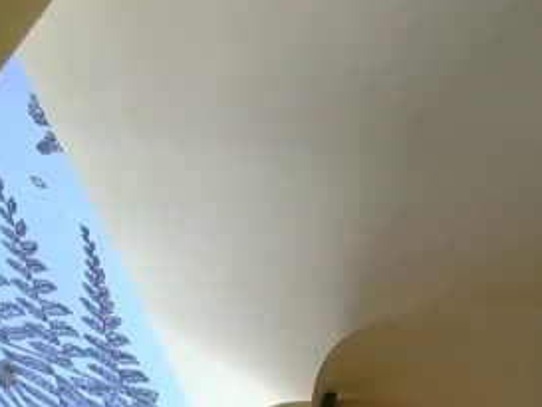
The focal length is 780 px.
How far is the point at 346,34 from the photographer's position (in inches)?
2.82

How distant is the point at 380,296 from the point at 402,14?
0.033 m

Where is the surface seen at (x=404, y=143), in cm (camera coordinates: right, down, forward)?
(1.3, -0.6, 7.4)

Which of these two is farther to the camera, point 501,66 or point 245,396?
point 245,396

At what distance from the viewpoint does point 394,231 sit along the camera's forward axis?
0.262 ft

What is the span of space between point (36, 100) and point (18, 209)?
2.5 centimetres

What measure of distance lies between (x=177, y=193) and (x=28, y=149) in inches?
1.18

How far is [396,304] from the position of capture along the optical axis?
85 mm

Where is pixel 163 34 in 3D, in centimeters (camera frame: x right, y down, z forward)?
(-1.2, -1.9, 8.7)

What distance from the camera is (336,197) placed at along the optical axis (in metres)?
0.082

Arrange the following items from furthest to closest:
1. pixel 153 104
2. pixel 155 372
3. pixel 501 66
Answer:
1. pixel 155 372
2. pixel 153 104
3. pixel 501 66

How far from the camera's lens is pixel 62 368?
0.475ft

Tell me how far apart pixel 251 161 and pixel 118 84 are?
0.83 inches

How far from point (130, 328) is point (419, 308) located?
0.056 meters

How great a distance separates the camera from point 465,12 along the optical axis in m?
0.063

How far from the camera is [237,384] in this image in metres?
0.112

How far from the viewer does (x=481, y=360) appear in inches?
3.15

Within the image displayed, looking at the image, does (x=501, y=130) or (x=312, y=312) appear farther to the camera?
(x=312, y=312)

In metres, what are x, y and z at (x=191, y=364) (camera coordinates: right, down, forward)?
(-0.011, 0.023, 0.117)

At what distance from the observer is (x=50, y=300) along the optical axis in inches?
5.32

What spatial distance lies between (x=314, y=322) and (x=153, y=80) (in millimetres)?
35

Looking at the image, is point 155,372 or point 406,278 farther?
point 155,372

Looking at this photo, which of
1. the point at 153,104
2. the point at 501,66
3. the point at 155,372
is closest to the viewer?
the point at 501,66
